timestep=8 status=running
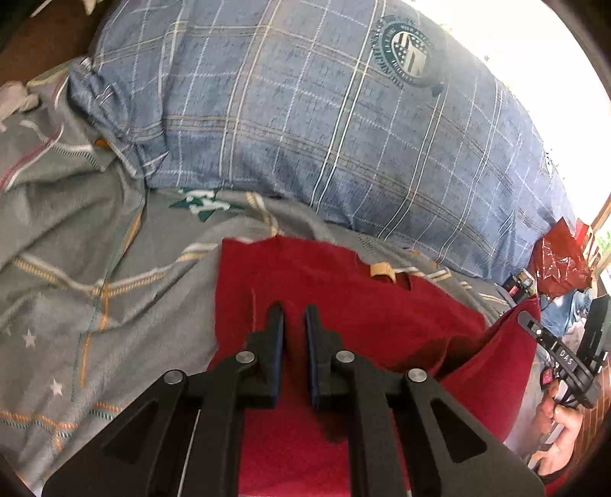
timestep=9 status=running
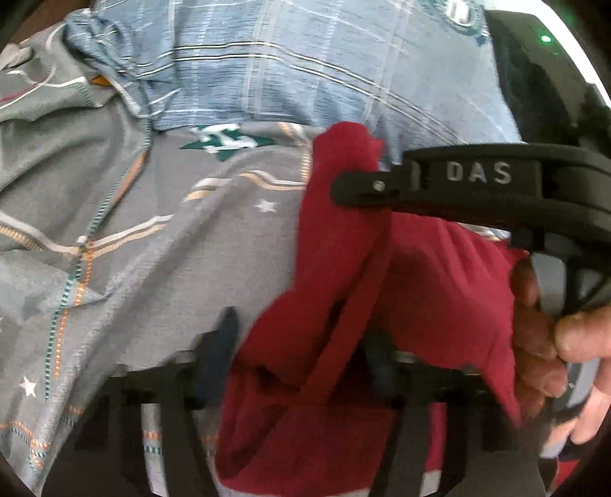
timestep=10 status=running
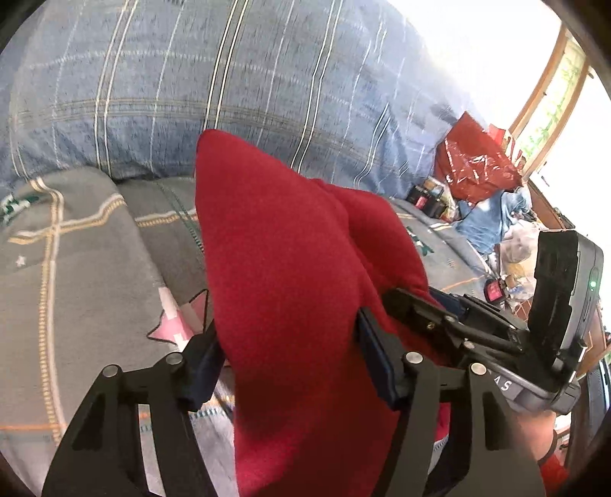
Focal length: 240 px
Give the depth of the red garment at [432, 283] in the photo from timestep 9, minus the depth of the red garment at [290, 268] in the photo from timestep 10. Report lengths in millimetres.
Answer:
50 mm
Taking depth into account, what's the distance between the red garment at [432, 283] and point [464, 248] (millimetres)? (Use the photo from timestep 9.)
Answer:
84 mm
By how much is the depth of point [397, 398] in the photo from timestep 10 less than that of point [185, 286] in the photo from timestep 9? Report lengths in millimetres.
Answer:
69 mm
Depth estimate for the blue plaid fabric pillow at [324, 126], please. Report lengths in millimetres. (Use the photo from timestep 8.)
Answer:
293 mm
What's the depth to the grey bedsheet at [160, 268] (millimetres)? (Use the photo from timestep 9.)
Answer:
123 mm
